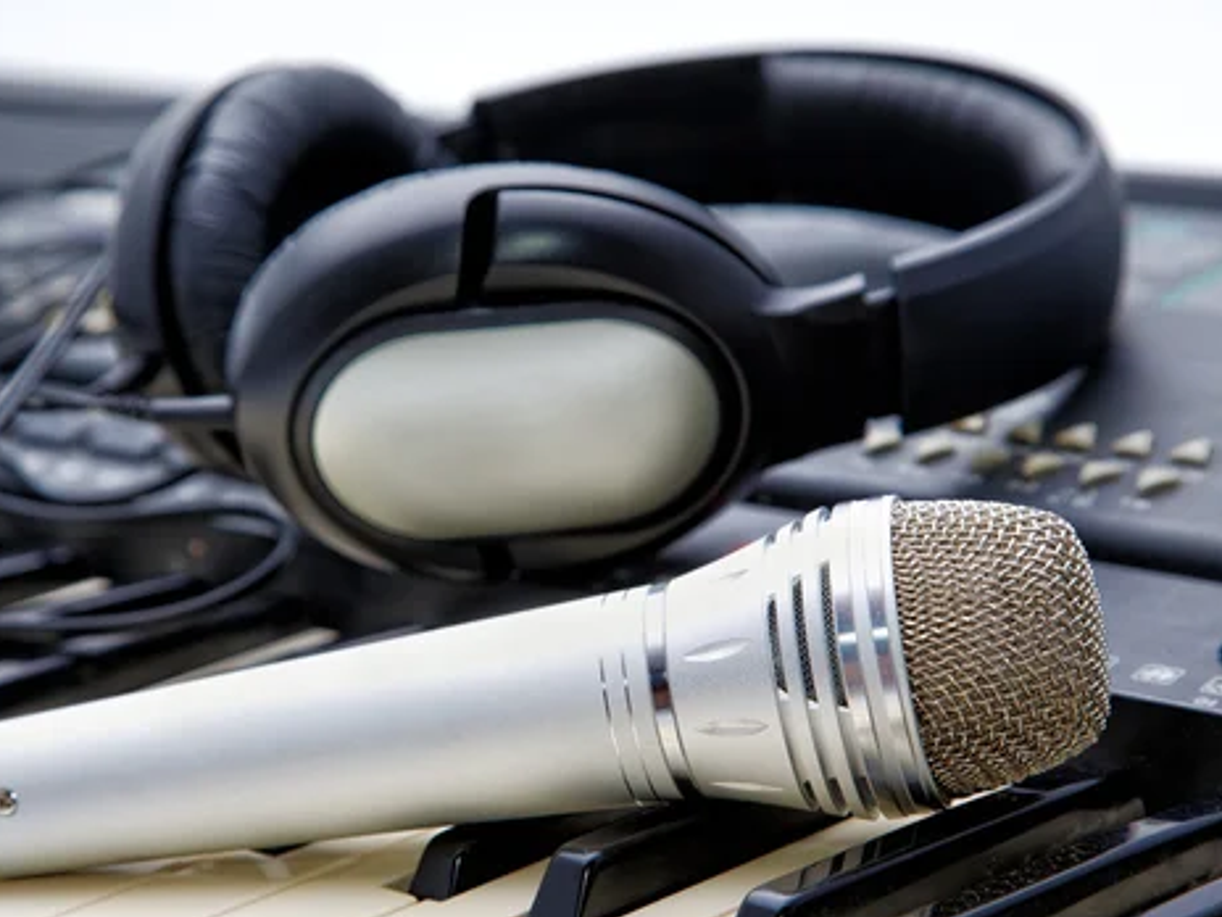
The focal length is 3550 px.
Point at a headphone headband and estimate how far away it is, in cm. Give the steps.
Position in the image: (880, 167)
Endpoints: (485, 98), (1117, 283)
Apparent size = sqrt((1117 - 485)^2 + (283 - 98)^2) = 659 px
True size: about 13.2 cm
Depth = focal length * true size / apparent size = 3550 * 13.2 / 659 = 71.1 cm
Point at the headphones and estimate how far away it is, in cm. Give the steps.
Position in the image: (599, 288)
Endpoints: (132, 335), (1120, 233)
Apparent size = sqrt((1120 - 132)^2 + (335 - 233)^2) = 993 px
True size: about 16.8 cm
Depth = focal length * true size / apparent size = 3550 * 16.8 / 993 = 60.1 cm
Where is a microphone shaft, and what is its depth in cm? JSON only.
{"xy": [301, 752], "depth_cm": 54.1}
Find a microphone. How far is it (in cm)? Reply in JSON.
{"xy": [570, 710], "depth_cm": 52.4}
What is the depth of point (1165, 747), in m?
0.542
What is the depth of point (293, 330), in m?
0.585
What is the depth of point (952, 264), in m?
0.603
